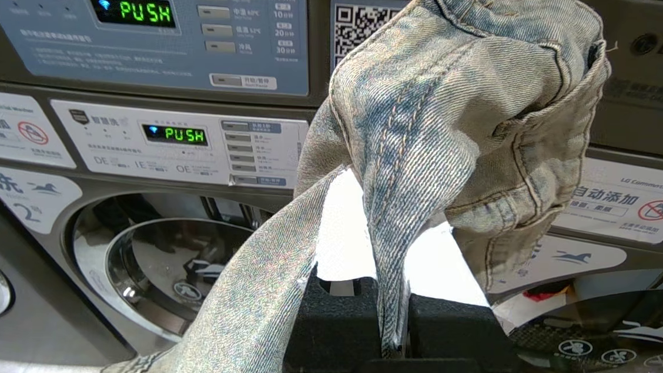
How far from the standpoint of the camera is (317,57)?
13.76 inches

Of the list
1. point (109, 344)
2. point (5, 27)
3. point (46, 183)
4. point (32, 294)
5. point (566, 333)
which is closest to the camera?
point (5, 27)

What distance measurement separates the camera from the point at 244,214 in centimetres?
53.3

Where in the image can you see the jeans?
(455,114)

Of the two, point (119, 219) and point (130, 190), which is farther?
point (119, 219)

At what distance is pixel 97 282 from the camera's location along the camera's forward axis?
72.0 centimetres

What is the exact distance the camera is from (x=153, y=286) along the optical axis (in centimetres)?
73.5

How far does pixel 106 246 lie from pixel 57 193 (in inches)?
5.16

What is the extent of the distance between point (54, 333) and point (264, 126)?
36.95 inches

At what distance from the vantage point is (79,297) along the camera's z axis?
0.891 metres

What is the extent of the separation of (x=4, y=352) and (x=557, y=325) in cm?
137.8

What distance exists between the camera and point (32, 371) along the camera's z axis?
1134 millimetres

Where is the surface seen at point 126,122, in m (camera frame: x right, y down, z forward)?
(-0.223, -0.070, 0.424)

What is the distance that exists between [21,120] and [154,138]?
156mm

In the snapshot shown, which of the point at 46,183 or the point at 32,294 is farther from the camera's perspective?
the point at 32,294

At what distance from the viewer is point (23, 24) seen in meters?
0.354

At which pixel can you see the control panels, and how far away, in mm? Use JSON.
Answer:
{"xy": [145, 38], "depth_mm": 348}

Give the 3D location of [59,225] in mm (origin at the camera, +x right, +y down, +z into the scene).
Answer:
(-418, 60, 598)

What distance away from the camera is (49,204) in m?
0.560
